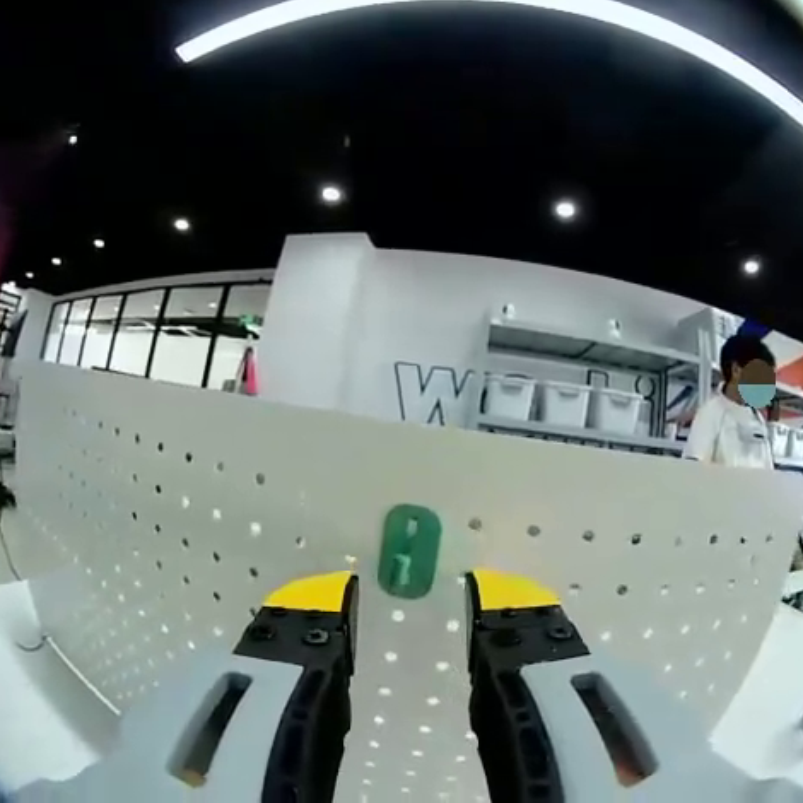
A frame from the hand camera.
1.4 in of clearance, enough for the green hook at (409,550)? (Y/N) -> Y
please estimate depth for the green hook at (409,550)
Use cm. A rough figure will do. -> It's about 15 cm away.
